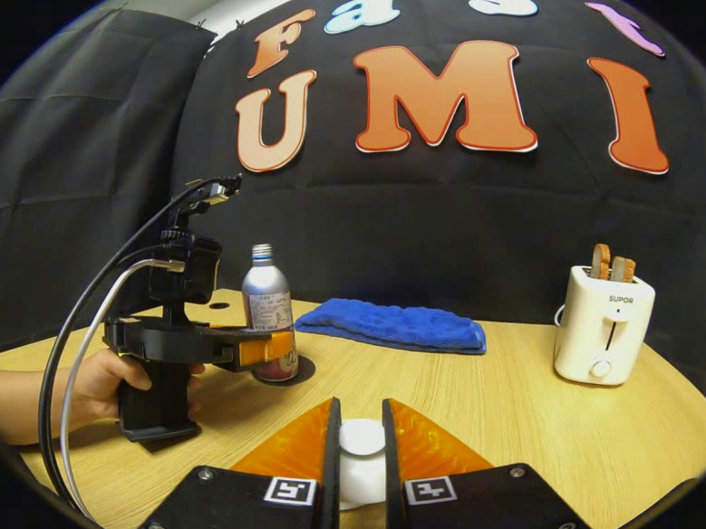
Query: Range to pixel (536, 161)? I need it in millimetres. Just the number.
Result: 434
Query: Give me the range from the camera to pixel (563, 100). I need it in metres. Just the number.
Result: 0.354
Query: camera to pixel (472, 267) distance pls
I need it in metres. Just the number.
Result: 0.561
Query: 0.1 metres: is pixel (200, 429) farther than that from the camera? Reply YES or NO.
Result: YES
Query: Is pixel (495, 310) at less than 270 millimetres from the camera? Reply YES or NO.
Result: NO
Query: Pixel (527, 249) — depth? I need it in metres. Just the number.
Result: 0.494
